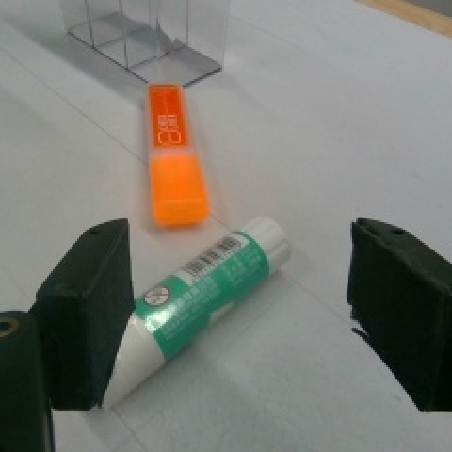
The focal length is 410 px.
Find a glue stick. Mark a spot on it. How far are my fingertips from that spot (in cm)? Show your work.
Where the fingertips would meet: pixel (236, 249), depth ≈ 11.2 cm
Glue stick: pixel (193, 296), depth ≈ 15.1 cm
Ahead = object depth - fingertip depth = 15.1 - 11.2 = 3.9 cm
Right of the fingertips ≈ -1.3 cm
Down from the fingertips ≈ 2.0 cm
Distance = √(ahead² + right² + down²) = √(3.9² + (-1.3)² + 2.0²) = 4.6 cm
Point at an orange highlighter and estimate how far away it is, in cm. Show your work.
Location: (179, 194)
Edges: (149, 156), (194, 152)
Span in the image = √((194 - 149)² + (156 - 152)²) = 45 px
True span ≈ 2.3 cm
Distance = focal length · true span / span in the image = 410 · 2.3 / 45 = 21.0 cm
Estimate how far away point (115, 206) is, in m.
0.211
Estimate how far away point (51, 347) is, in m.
0.064
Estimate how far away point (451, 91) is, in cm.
29.5
